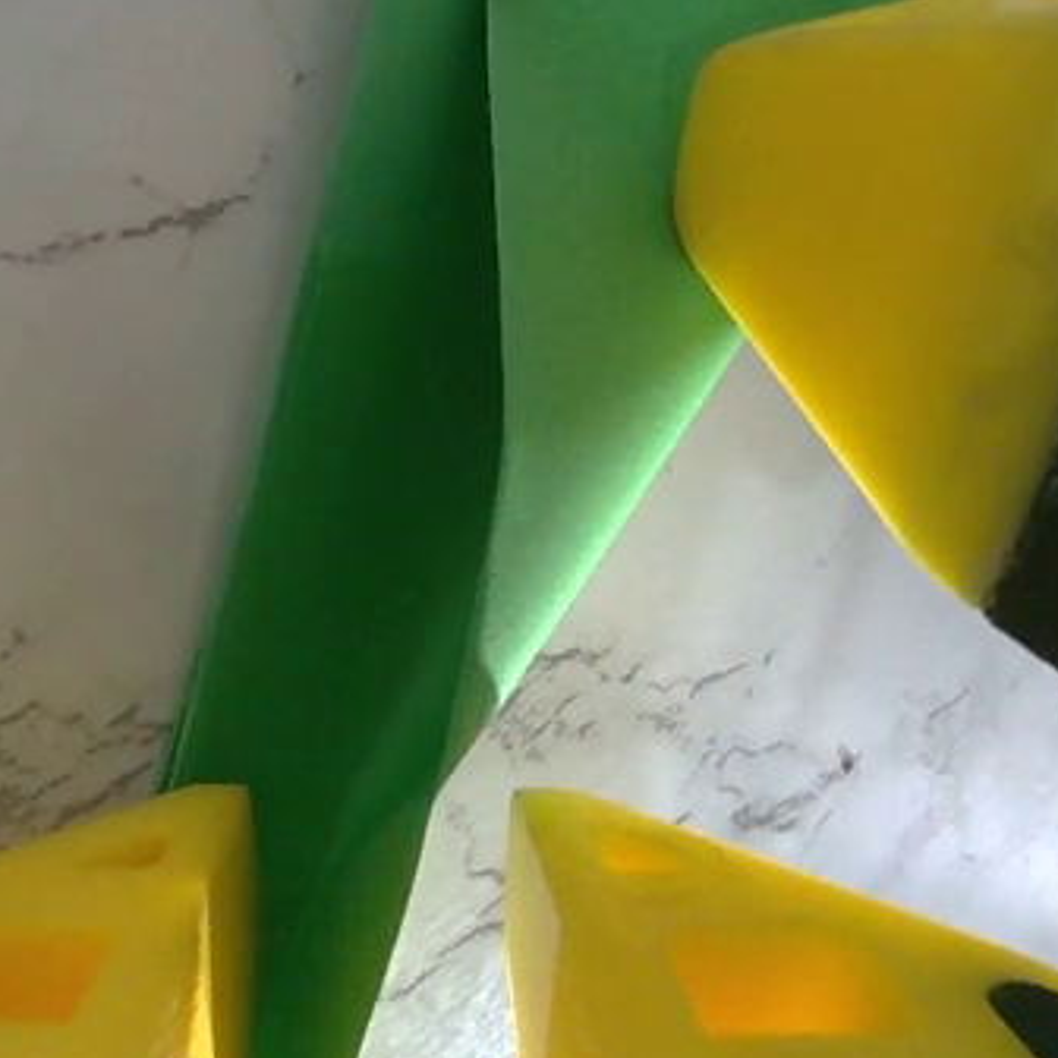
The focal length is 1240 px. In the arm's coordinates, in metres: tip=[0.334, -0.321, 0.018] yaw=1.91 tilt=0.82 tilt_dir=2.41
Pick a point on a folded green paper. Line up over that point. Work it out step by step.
Folded green paper: pixel (407, 502)
Where the gripper would land: (354, 836)
Offset right in the picture ~ 0.006 m
Offset up in the picture ~ 0.026 m
Picture right, in the arm's axes = (cos(yaw), sin(yaw)) = (cos(1.91), sin(1.91)) = (-0.333, 0.943)
Picture up, in the arm's axes = (-sin(yaw), cos(yaw)) = (-0.943, -0.333)
Move = offset right * picture right + offset up * picture up = 0.006 * (-0.333, 0.943) + 0.026 * (-0.943, -0.333) = (-0.027, -0.003) m
New position = tip + move = (0.334, -0.321) + (-0.027, -0.003) = (0.307, -0.324) m
Length of the move = sqrt((-0.027)**2 + (-0.003)**2) = 0.027 m
Lined up already (within 0.02 m)? 0.027 >= 0.02, so no
